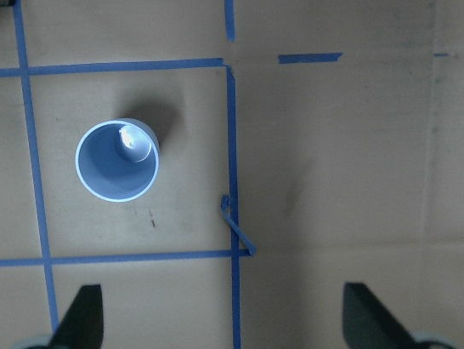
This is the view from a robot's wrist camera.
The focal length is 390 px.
the blue cup left or right of hand	left
depth to the blue cup	47 cm
Wrist-cam up/down from the gripper's centerline toward the blue cup	up
